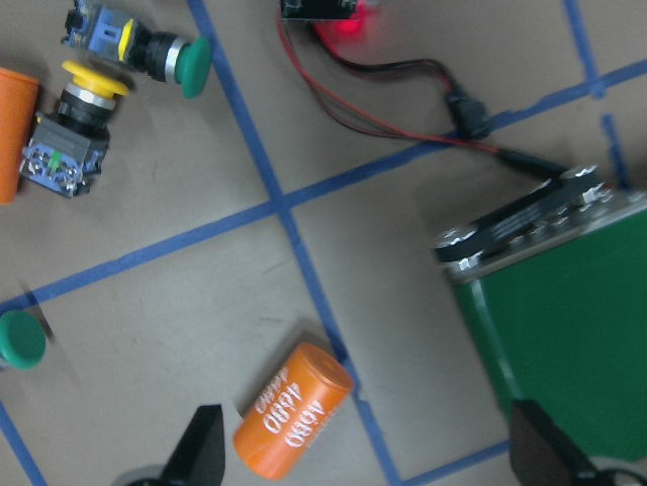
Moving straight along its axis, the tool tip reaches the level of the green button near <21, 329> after 0.15 metres.
